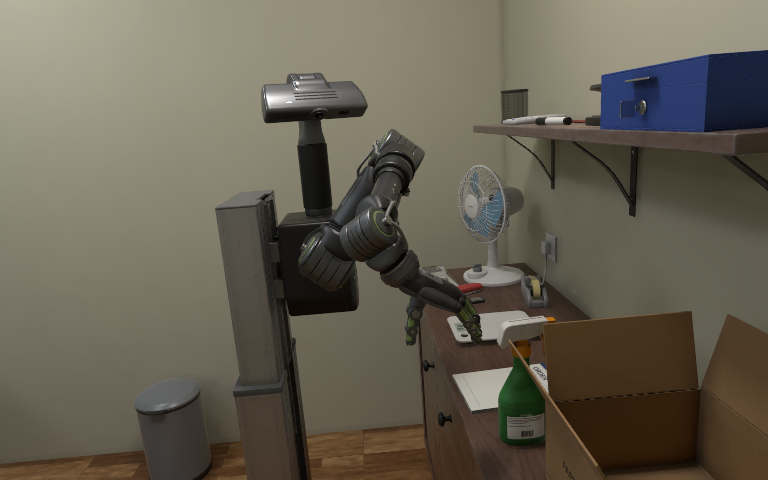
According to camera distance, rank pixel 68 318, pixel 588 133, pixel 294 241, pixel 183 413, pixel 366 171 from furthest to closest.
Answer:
pixel 68 318, pixel 183 413, pixel 294 241, pixel 366 171, pixel 588 133

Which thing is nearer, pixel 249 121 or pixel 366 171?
pixel 366 171

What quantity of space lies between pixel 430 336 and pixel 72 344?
5.295 ft

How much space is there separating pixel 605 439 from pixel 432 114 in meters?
1.509

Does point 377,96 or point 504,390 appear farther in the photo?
point 377,96

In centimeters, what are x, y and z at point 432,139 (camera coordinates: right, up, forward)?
(19.6, 40.6, 209.3)

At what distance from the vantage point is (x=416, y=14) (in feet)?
6.513

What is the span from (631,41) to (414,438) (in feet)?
5.866

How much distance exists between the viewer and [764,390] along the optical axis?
68.6cm

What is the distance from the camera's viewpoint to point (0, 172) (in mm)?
2036

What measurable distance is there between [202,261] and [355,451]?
1.034 metres

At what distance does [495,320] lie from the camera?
140.5 centimetres

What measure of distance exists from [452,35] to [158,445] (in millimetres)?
1957

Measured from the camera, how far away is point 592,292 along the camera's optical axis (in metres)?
1.403

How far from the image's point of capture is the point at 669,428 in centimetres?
81.1

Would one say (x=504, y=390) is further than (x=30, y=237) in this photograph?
No

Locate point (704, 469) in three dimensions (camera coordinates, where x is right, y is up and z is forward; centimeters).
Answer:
(50.0, -35.8, 80.7)

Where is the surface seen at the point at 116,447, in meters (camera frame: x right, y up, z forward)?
(-1.201, -0.932, 2.325)

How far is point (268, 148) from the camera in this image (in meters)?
2.068

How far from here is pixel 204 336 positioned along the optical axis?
223.0cm

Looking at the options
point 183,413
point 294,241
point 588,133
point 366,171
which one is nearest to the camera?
point 588,133

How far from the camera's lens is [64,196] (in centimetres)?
206.9

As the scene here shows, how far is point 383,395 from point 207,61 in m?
1.580
